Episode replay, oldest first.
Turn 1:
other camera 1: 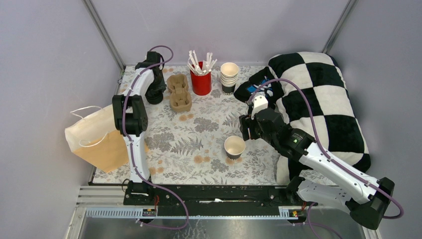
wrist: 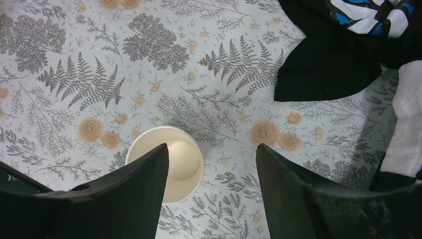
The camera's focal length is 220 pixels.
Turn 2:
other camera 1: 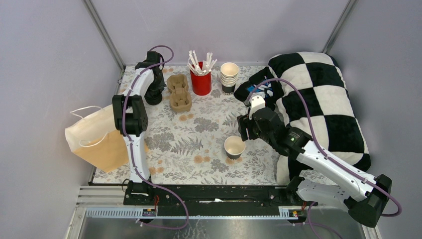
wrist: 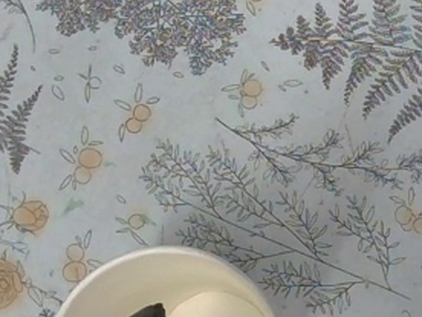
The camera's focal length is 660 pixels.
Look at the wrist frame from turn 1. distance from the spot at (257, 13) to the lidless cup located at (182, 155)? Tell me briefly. Roughly 276 millimetres.
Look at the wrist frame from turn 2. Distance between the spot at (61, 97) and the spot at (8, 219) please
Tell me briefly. Around 72 millimetres, point to point.
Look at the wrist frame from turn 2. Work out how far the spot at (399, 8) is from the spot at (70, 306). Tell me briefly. Estimated: 234 millimetres.
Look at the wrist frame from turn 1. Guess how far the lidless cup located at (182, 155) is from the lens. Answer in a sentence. That's 349 millimetres.
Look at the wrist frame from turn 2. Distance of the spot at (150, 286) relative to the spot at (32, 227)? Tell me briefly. Straight line: 108 millimetres.
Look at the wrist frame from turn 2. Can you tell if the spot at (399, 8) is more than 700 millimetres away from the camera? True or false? false
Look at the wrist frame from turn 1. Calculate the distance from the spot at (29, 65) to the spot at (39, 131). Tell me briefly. Approximately 123 millimetres.
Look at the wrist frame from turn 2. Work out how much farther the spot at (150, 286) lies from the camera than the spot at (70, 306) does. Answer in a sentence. The spot at (150, 286) is farther by 43 millimetres.
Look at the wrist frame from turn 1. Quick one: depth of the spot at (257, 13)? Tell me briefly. About 376 millimetres.
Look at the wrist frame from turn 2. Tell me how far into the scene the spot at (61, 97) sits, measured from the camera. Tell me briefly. 382 millimetres.
